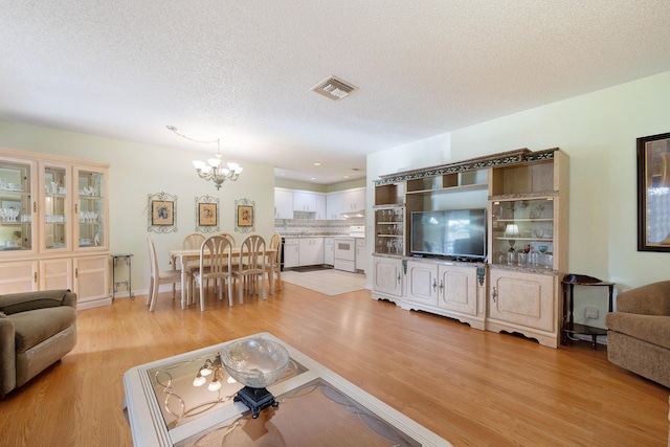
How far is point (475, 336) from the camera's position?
311 cm

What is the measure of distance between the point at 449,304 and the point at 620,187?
6.96 ft

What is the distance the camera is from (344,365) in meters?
2.41

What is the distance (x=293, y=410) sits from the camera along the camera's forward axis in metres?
1.25

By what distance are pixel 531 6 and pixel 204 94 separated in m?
2.88

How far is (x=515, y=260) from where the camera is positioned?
336cm

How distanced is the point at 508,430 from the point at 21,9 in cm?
399

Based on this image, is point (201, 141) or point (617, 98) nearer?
point (617, 98)

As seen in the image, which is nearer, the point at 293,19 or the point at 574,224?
the point at 293,19

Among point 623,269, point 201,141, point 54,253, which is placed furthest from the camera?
point 201,141

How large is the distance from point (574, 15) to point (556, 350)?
9.33 ft

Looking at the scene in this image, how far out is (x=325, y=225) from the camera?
9516 millimetres

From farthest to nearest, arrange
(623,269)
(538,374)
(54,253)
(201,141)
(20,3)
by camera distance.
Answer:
(201,141), (54,253), (623,269), (538,374), (20,3)

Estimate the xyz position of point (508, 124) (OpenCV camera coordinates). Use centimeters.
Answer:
(221, -127, 358)

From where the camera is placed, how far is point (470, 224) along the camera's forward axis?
12.0ft

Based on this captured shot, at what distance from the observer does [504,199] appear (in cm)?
323

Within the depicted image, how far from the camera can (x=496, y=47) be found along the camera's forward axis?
2178 millimetres

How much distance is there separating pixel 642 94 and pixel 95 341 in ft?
19.4

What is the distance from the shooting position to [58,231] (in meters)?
3.84

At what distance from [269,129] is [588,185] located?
12.8 feet

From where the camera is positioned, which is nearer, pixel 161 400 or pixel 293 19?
pixel 161 400

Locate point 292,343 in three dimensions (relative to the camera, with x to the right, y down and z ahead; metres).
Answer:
(-0.43, 1.23, 2.87)

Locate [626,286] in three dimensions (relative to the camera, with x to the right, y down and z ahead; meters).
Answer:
(2.87, 0.62, 2.76)
